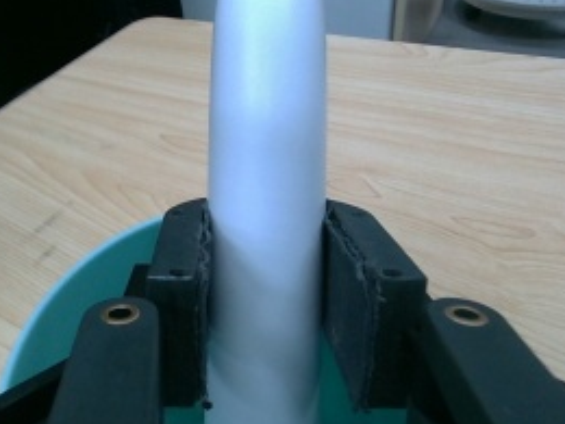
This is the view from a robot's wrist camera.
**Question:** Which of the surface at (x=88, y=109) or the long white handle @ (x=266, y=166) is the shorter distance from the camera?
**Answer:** The long white handle @ (x=266, y=166) is closest.

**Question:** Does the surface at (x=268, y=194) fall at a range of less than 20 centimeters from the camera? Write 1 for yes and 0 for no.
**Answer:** 1

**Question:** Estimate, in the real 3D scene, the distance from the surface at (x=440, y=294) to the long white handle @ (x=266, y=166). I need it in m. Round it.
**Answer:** Best guess: 0.15 meters.

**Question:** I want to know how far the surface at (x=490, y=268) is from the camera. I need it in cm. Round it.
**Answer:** Somewhere near 23 centimeters.

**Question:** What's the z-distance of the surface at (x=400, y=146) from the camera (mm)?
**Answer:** Approximately 299 millimeters.

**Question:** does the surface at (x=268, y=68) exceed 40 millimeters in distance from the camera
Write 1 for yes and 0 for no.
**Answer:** 1

